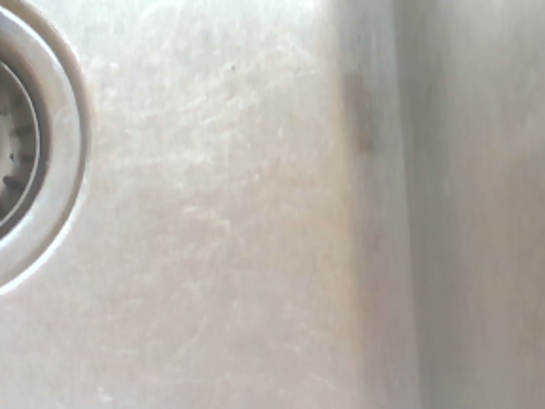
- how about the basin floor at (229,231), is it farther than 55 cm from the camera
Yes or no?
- No
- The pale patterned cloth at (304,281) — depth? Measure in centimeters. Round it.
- Can't see any pale patterned cloth
